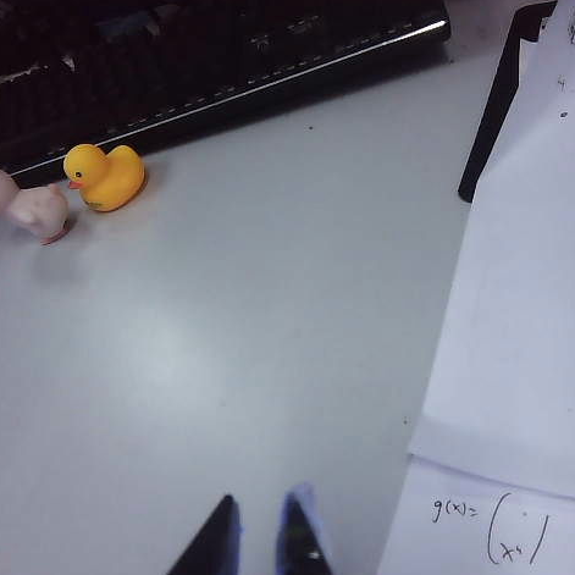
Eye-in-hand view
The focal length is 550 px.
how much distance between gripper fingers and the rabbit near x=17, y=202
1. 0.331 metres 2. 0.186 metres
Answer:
1
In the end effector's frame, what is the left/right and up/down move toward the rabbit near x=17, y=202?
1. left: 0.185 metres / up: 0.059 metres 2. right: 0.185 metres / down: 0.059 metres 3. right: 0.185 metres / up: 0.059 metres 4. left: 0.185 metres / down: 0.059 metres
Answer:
4
